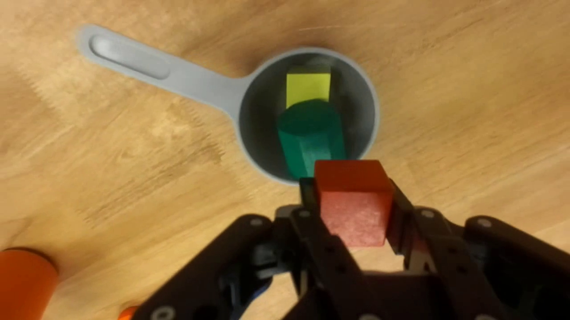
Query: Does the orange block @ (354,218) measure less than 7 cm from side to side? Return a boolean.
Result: true
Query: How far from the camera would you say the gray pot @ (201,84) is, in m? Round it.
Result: 0.18 m
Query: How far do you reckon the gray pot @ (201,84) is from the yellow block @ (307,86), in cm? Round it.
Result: 6 cm
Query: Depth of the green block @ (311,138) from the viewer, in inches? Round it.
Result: 7 in
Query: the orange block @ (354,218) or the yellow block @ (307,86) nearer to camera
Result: the orange block
